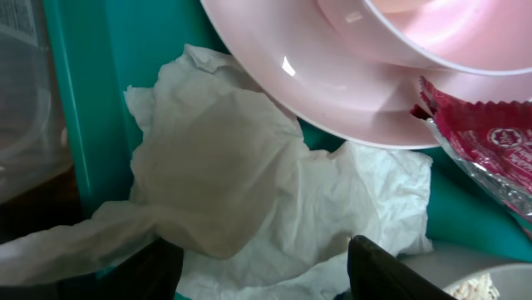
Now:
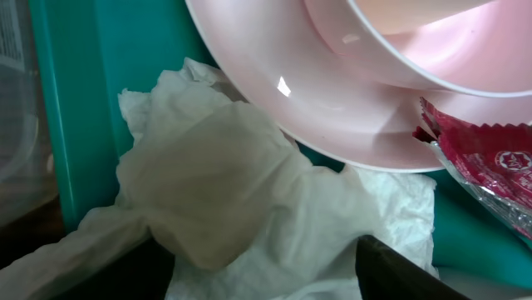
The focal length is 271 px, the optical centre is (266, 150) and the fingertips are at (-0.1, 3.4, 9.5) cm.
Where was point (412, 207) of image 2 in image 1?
[408, 184]
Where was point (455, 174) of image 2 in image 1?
[449, 151]
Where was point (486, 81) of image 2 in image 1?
[486, 60]
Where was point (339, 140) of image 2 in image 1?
[340, 117]
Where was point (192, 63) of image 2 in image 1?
[193, 50]
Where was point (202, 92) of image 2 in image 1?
[202, 81]
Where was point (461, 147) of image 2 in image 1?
[456, 124]
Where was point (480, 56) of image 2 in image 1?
[482, 35]
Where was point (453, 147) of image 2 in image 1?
[448, 125]
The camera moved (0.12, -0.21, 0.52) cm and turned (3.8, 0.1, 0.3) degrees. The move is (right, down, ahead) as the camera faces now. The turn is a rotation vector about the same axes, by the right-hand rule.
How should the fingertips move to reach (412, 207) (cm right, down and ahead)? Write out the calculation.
In image 1: (408, 184)
Lens distortion: small
Corrected for the turn = (408, 184) rotated by (-3.8, -0.1, -0.3) degrees = (409, 202)
Shift in y = 202 - 207 = -5 px, too small to triangulate
Depth by eye ≈ 11.8 cm
Right of the camera = (x - centre x) * depth / focal length = (412 - 266) * 11.8 / 271 = 6.4 cm
Down from the camera = (y - centre y) * depth / focal length = (207 - 150) * 11.8 / 271 = 2.5 cm
Offset = (right, down, depth) - fingertips = (6.4, 2.5, 11.8) - (-0.1, 3.4, 9.5) = (6.5, -0.9, 2.3) cm
Between the fingers? no
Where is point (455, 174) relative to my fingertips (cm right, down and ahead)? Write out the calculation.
In image 1: (449, 151)
Lens distortion: small
Corrected for the turn = (449, 151) rotated by (-3.8, -0.1, -0.3) degrees = (449, 168)
Shift in x = 449 - 455 = -6 px, too small to triangulate
Depth by eye ≈ 10.3 cm
Right of the camera = (x - centre x) * depth / focal length = (455 - 266) * 10.3 / 271 = 7.2 cm
Down from the camera = (y - centre y) * depth / focal length = (174 - 150) * 10.3 / 271 = 0.9 cm
Offset = (right, down, depth) - fingertips = (7.2, 0.9, 10.3) - (-0.1, 3.4, 9.5) = (7.3, -2.5, 0.8) cm
Between the fingers? no
